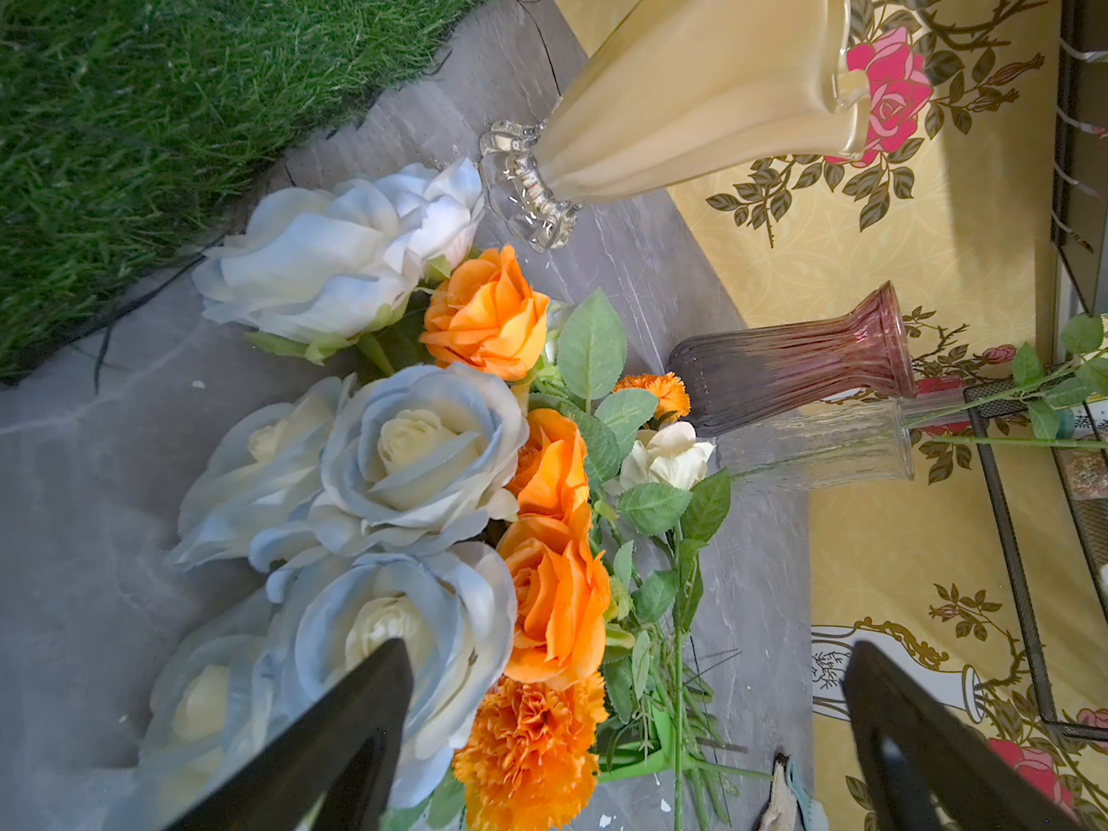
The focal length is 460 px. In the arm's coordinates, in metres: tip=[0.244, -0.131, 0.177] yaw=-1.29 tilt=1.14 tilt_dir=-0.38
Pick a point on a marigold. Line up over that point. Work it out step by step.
Marigold: at (528, 766)
Where the gripper would land: (287, 619)
Gap right in the picture ≈ 0.081 m
Gap up in the picture ≈ -0.058 m
Picture right, in the arm's axes = (cos(yaw), sin(yaw)) = (cos(-1.29), sin(-1.29)) = (0.277, -0.961)
Picture up, in the arm's axes = (-sin(yaw), cos(yaw)) = (0.961, 0.277)
Move = gap right * picture right + gap up * picture up = 0.081 * (0.277, -0.961) + (-0.058) * (0.961, 0.277) = (-0.033, -0.094) m
New position = tip + move = (0.244, -0.131) + (-0.033, -0.094) = (0.211, -0.225) m
Length of the move = sqrt((-0.033)^2 + (-0.094)^2) = 0.100 m
Lined up already (within 0.02 m)? 0.100 >= 0.02, so no
